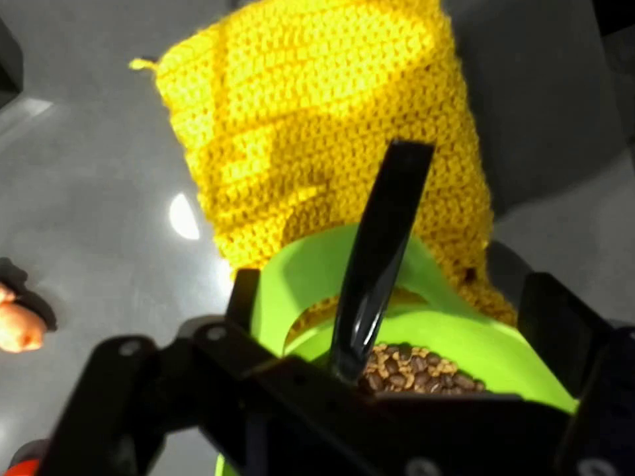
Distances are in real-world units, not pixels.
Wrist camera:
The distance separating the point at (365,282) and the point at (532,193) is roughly 162 mm.
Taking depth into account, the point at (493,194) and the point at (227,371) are 248 mm apart.
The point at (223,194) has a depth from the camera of 280 mm.
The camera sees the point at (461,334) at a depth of 261 mm.
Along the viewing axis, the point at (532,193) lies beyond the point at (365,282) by 106 mm.
